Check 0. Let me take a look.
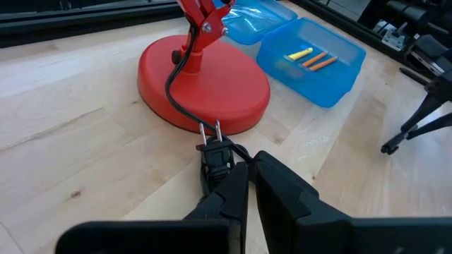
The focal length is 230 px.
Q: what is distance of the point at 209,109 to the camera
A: The depth is 21.0 cm.
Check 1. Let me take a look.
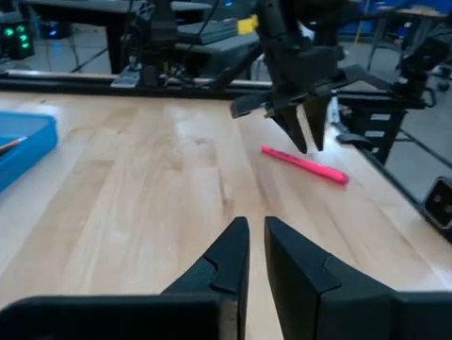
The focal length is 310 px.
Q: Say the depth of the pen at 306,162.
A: I'd say 43.4 cm.
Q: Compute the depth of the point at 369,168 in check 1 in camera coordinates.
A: Its depth is about 45.4 cm.
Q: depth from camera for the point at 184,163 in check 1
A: It's roughly 42.3 cm from the lens.
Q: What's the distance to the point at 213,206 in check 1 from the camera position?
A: Its depth is about 34.4 cm.
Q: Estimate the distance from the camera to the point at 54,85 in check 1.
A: Roughly 64.1 cm from the viewpoint.
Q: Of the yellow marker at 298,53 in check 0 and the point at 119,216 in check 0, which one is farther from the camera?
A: That's the yellow marker at 298,53 in check 0.
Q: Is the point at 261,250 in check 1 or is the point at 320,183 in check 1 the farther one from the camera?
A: I'd go with the point at 320,183 in check 1.
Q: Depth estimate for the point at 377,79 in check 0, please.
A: 44.7 cm, roughly.
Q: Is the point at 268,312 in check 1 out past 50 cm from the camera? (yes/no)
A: no
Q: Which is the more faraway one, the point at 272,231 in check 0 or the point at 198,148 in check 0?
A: The point at 198,148 in check 0, it's more distant.
